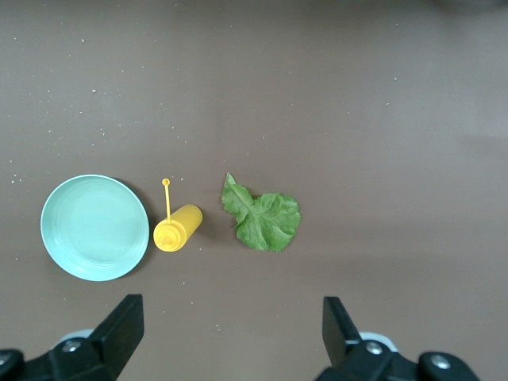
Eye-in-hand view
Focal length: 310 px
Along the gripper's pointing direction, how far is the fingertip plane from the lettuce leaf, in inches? 15.9 inches
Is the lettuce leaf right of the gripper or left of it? Right
